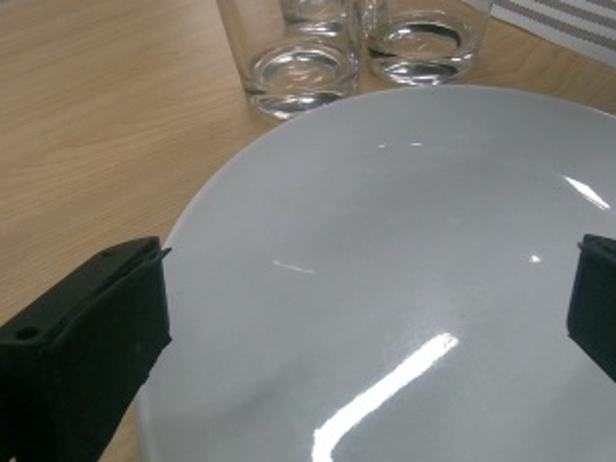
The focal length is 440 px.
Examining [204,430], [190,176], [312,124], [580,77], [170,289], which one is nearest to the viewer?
[204,430]

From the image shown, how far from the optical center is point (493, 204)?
6.66 inches

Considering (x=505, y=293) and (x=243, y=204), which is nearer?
(x=505, y=293)

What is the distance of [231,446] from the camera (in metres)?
0.11

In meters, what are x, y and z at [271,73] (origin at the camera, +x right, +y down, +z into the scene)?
(-0.017, -0.075, 0.208)

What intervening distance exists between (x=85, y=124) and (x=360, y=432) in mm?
217

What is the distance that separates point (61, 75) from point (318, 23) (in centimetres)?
18.5

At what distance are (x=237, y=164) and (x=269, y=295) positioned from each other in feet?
0.18

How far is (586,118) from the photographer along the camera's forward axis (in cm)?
17.2

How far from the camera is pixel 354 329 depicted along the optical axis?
5.57 inches

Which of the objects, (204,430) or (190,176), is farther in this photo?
(190,176)

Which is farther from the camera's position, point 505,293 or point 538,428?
point 505,293

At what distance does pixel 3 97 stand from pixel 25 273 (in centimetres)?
15.1

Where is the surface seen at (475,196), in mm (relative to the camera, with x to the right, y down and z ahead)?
(67, -14, 172)

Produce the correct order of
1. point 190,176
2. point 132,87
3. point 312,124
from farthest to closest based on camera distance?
1. point 132,87
2. point 190,176
3. point 312,124

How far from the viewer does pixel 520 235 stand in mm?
159

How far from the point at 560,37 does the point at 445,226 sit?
6.91 inches

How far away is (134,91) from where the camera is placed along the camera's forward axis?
0.851ft

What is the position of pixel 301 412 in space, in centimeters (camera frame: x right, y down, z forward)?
(-0.2, 5.1, 12.4)

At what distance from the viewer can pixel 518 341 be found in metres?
0.13

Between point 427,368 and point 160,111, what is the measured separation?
0.638ft

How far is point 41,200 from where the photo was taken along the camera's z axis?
0.21 metres

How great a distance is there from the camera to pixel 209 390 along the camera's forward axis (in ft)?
0.41
